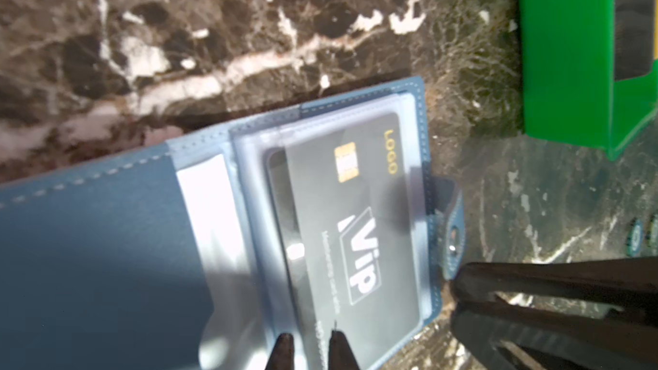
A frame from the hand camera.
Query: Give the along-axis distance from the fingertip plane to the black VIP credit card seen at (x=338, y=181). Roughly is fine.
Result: Roughly 3 centimetres.
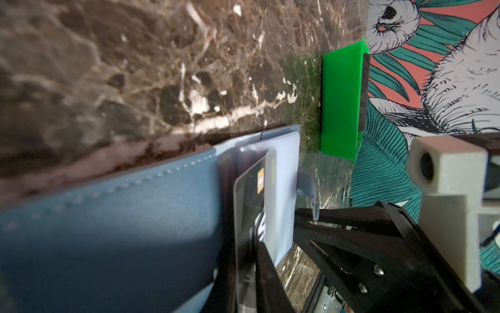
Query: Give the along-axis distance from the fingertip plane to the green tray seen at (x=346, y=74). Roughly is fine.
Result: Roughly 14 centimetres.
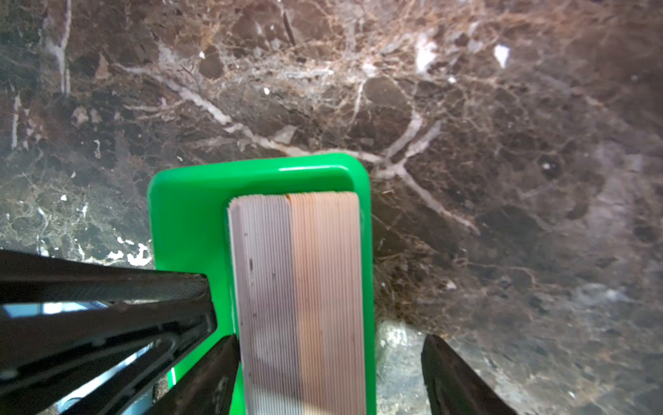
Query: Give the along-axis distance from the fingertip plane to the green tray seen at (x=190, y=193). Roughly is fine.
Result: Roughly 4 centimetres.
